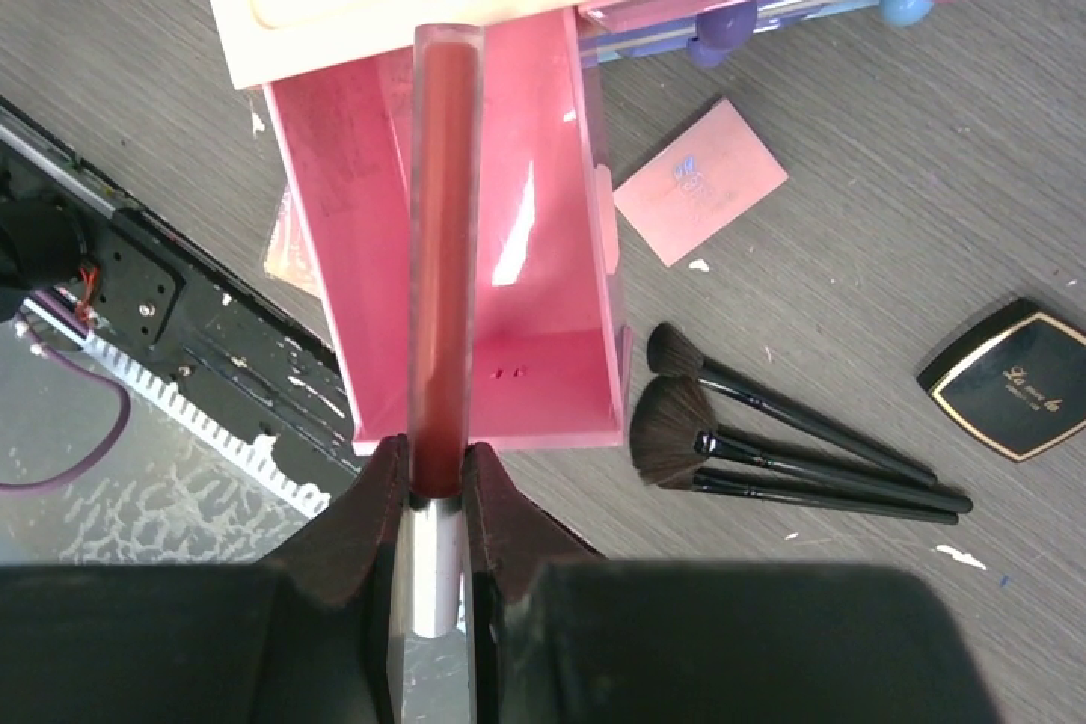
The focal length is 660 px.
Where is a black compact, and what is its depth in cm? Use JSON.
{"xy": [1008, 380], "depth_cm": 32.3}
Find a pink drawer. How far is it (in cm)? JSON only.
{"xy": [551, 332], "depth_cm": 22.3}
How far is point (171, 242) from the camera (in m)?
0.47
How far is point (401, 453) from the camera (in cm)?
12.7
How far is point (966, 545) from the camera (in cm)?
38.0
